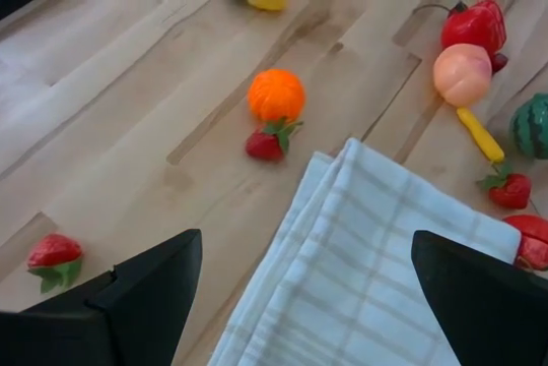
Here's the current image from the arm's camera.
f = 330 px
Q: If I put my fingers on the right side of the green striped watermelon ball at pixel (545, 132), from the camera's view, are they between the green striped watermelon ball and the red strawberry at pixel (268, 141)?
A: no
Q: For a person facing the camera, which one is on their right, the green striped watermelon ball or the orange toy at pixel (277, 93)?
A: the orange toy
